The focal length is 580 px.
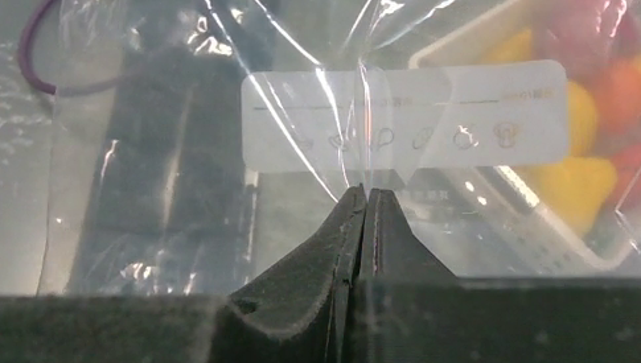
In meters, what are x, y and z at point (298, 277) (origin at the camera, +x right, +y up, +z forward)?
(-0.003, -0.015, 0.090)

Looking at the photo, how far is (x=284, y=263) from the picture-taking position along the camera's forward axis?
0.10 meters

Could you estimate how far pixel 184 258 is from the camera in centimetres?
26.5

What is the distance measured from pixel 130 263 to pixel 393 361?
0.26 meters

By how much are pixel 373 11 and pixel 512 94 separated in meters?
0.05

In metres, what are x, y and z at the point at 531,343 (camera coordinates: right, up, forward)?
(0.012, -0.009, 0.032)

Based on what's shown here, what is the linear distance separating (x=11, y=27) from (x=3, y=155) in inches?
4.71

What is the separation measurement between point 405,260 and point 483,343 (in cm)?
6.3

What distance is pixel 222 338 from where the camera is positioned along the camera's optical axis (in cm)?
3.8

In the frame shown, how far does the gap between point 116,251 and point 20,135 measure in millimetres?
220

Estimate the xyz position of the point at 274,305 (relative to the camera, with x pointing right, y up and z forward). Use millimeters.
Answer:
(-6, -16, 78)

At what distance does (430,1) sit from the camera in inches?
6.13

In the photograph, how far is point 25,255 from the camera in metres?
0.41

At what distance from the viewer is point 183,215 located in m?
0.27

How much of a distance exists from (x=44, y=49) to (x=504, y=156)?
1.454 ft

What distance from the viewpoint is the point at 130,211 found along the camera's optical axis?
27.6 cm

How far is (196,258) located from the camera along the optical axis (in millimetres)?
264

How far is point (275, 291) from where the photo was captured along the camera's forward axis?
0.276 feet
